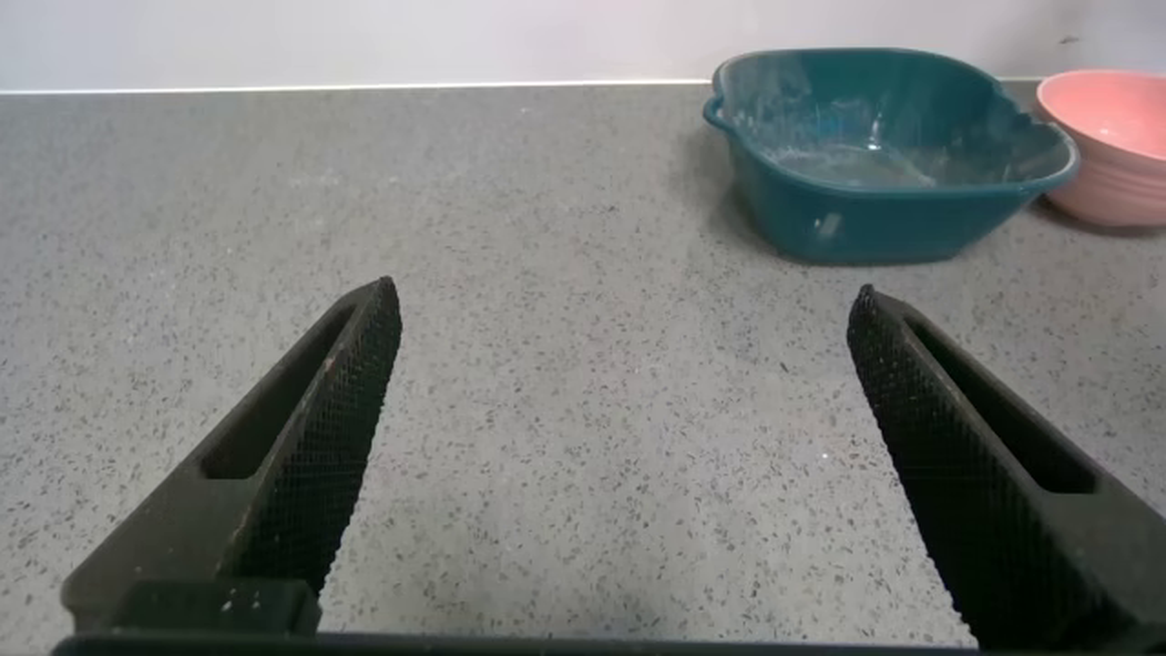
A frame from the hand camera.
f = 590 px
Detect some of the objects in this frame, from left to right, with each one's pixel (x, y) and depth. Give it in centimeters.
teal plastic basin: [840, 155]; 49.1 cm
pink bowl: [1115, 119]; 46.3 cm

